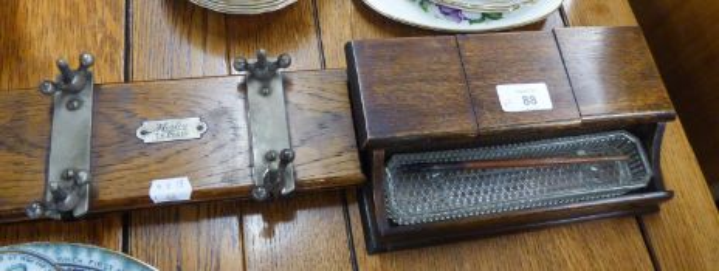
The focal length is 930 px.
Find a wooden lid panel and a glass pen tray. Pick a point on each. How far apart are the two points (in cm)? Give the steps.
Wooden lid panel: at (408, 90), depth ≈ 78.1 cm
Glass pen tray: at (513, 177), depth ≈ 83.9 cm
Gap across the image ≈ 12.4 cm
Depth gap = 83.9 − 78.1 = 5.8 cm
Distance = √(gap across the image² + depth gap²) = √(12.4² + 5.8²) = 13.7 cm
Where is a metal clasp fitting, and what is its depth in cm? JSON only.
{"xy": [68, 143], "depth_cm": 74.7}
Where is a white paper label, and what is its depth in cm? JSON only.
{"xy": [524, 96], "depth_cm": 79.8}
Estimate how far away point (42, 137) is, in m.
0.748
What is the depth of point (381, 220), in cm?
77.1
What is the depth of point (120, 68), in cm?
83.2
